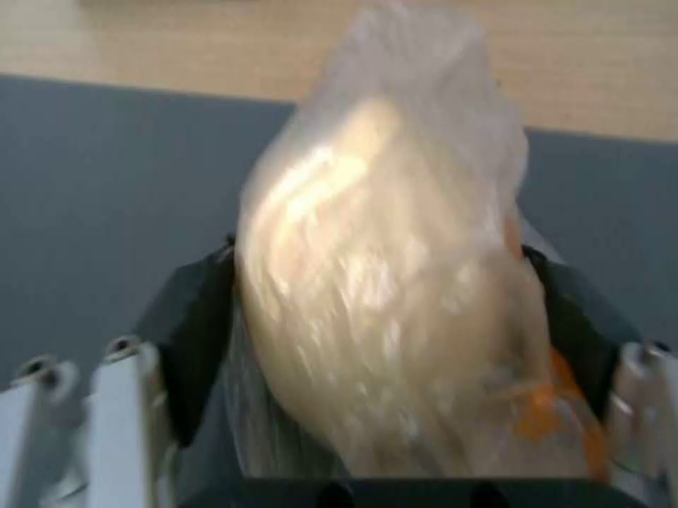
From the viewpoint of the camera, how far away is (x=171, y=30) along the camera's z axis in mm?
253

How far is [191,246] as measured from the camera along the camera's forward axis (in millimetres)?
139

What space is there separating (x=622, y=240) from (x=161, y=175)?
0.642 feet

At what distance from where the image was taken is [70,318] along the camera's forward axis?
0.126 metres

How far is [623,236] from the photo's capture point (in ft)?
0.421

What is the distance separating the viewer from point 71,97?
0.208 metres

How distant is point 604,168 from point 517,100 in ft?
0.166

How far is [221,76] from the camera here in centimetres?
21.2

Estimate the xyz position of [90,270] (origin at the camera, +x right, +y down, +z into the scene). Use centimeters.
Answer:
(-10.0, 0.5, 13.6)

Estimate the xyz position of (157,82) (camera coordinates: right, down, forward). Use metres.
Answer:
(-0.114, -0.080, 0.213)

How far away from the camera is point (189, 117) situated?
0.188 meters

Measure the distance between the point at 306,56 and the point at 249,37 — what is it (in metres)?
0.051

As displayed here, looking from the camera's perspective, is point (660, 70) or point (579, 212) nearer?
point (579, 212)

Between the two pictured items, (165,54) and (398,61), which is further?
(165,54)

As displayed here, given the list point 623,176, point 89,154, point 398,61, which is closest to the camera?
point 398,61

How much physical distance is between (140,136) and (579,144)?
0.217m

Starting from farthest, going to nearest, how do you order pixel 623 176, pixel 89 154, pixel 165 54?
pixel 165 54 > pixel 89 154 > pixel 623 176

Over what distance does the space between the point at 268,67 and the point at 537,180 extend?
6.24 inches

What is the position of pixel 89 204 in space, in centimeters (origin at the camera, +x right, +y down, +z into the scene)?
(-11.5, -1.7, 15.6)

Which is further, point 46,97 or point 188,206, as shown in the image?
point 46,97

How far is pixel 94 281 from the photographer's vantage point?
0.438ft

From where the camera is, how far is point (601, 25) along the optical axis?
218 millimetres

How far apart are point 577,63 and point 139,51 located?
280 mm
